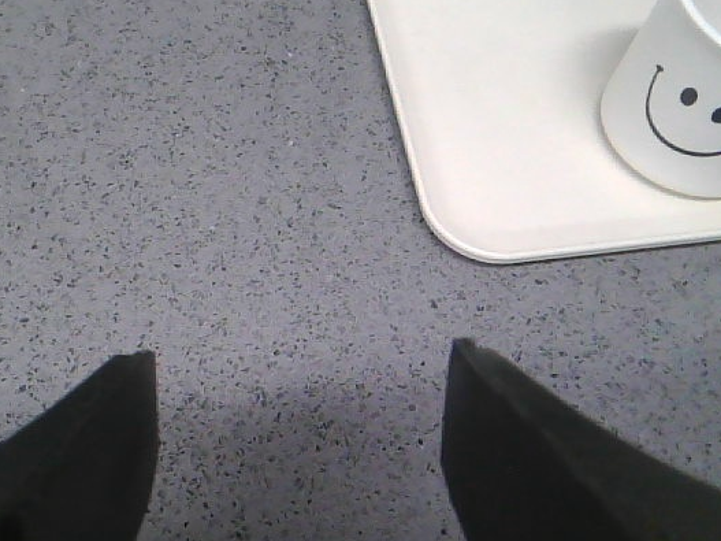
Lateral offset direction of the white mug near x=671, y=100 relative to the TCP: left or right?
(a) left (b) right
(b)
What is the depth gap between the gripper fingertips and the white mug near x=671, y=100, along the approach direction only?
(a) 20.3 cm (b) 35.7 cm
(a)
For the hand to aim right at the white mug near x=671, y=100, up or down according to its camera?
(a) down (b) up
(b)
